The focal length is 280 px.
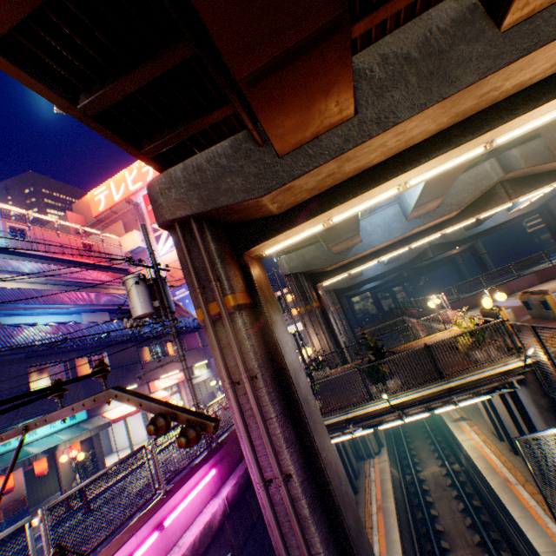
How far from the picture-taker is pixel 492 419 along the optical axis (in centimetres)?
1561

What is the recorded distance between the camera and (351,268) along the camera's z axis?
70.6 feet

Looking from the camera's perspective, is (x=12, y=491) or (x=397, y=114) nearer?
(x=397, y=114)

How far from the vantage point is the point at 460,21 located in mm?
6301

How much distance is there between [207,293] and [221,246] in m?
1.47

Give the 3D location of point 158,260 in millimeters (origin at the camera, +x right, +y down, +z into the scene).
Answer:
(-15428, -2300, 35906)

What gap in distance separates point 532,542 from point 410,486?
770 cm

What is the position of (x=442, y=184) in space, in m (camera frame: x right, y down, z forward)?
(8.76, -4.97, 14.80)

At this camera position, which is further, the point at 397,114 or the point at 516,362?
the point at 516,362

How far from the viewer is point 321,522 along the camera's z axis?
22.7 feet

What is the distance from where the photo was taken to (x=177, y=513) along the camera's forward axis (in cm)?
641

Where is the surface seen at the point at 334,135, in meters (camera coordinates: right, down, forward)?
(1.41, -3.55, 6.90)

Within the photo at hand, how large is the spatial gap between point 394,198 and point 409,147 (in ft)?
39.9

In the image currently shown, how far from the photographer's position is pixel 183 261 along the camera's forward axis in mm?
8453

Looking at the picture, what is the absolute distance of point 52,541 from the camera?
14.8 feet

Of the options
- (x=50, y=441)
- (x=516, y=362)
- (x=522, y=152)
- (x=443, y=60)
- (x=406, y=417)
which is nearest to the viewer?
(x=443, y=60)

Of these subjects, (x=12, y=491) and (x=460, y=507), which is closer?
(x=12, y=491)

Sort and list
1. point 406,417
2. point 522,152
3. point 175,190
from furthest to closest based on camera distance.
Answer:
point 522,152 → point 406,417 → point 175,190

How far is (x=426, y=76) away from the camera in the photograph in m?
6.40

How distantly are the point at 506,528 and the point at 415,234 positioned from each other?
16.2m

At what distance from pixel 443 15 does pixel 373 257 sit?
15753 mm

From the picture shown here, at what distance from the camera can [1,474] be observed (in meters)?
11.1

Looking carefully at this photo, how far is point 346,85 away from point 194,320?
26.1 meters
